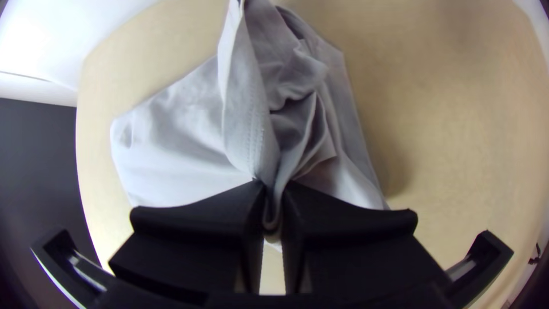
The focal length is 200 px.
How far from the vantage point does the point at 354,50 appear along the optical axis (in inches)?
6.51

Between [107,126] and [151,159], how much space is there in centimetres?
16.1

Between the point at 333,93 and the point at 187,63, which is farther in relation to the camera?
the point at 187,63

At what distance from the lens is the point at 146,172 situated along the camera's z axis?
0.217m

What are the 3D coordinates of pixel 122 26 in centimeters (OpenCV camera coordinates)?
(-31.2, -21.6, 27.2)

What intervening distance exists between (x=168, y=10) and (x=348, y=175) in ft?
1.081

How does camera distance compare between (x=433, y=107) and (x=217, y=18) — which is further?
(x=217, y=18)

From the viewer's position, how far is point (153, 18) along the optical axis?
0.242 metres

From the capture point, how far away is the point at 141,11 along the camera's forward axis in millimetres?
256

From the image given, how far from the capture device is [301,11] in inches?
7.09

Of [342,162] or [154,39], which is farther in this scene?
[154,39]

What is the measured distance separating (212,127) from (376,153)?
156 millimetres

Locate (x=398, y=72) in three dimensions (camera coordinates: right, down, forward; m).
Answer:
(0.118, -0.055, 0.153)

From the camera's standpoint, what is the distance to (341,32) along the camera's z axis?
169mm

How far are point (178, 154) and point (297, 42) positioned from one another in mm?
169

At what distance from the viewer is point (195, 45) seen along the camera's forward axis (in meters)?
0.212

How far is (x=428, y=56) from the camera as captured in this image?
5.65 inches
